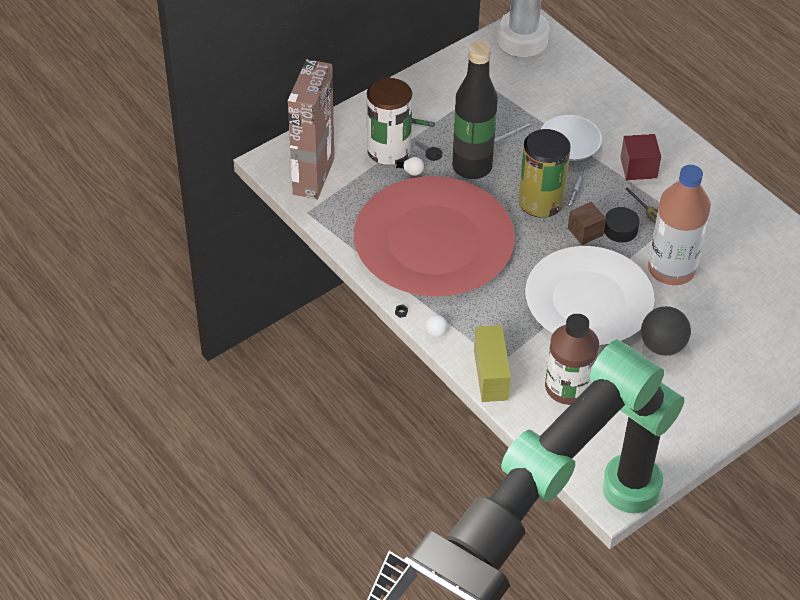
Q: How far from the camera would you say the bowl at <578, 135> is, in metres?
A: I'd say 2.56 metres.
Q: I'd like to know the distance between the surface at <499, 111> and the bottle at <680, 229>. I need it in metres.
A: About 0.43 metres.
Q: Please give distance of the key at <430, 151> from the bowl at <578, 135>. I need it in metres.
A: Just about 0.23 metres.
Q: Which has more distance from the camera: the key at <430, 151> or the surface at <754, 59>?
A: The more distant is the surface at <754, 59>.
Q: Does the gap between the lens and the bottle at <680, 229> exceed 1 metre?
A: yes
